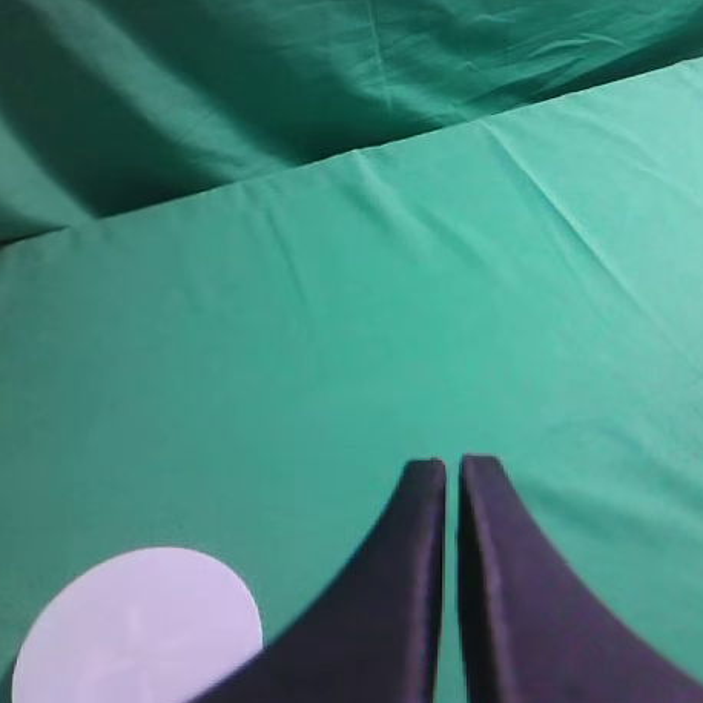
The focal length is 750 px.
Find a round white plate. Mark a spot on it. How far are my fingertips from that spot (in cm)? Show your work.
Where the fingertips would meet: pixel (456, 514), depth ≈ 12.0 cm
Round white plate: pixel (157, 622), depth ≈ 39.3 cm
Ahead = object depth - fingertip depth = 39.3 - 12.0 = 27.3 cm
Right of the fingertips ≈ -14.9 cm
Down from the fingertips ≈ 12.6 cm
Distance = sqrt(ahead^2 + right^2 + down^2) = sqrt(27.3^2 + (-14.9)^2 + 12.6^2) = 33.6 cm
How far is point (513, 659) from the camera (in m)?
0.068
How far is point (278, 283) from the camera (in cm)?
58.7
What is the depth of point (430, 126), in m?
0.766
